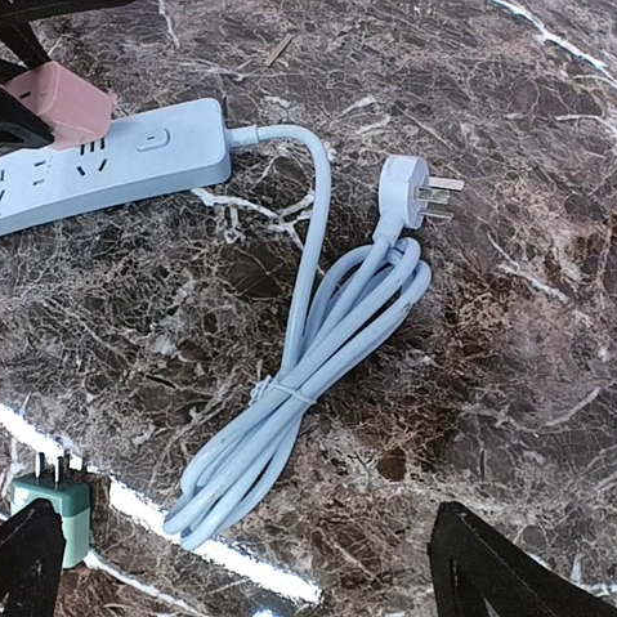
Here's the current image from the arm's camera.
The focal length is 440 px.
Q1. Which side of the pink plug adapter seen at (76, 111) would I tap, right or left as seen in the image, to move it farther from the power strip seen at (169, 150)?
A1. right

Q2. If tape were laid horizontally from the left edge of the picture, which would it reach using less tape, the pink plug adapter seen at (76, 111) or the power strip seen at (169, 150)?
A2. the pink plug adapter

